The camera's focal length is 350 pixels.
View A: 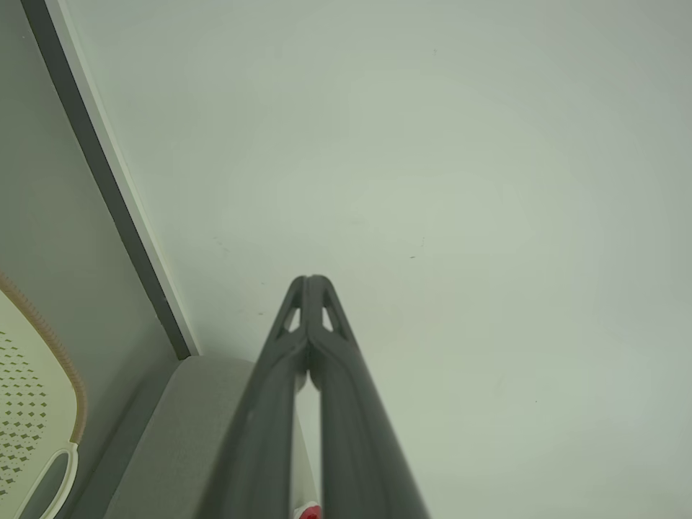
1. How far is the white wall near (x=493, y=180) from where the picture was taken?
About 65.0 cm from the camera.
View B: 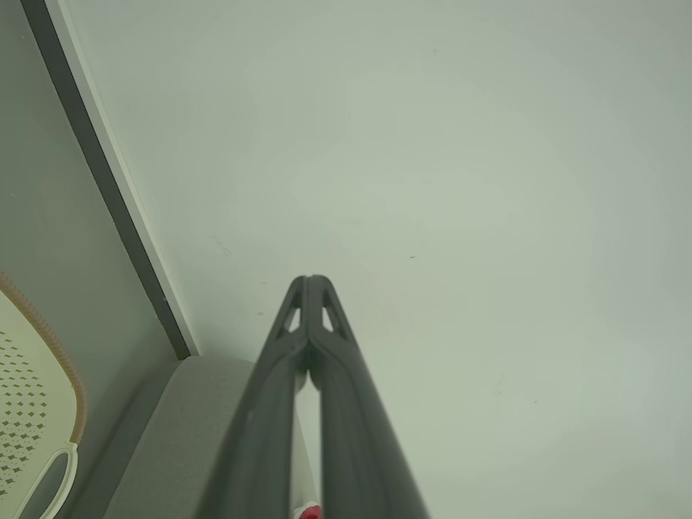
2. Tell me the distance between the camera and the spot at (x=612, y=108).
Close to 59.3 cm.
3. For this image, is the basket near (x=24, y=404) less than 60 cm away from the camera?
yes
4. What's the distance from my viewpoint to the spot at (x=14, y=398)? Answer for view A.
Looks like 38.2 cm.
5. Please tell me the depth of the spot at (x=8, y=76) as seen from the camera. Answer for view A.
I'd estimate 47.6 cm.
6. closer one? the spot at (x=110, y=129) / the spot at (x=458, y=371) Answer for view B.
The spot at (x=110, y=129), I think.
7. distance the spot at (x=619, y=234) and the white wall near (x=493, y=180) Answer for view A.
Close to 27.1 cm.
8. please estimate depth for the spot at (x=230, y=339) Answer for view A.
Depth: 81.9 cm.
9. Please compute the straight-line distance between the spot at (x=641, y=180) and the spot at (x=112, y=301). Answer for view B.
Close to 102.0 cm.
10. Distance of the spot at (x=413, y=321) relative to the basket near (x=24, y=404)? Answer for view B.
My estimate is 69.7 cm.
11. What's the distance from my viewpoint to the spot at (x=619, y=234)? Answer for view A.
About 69.7 cm.
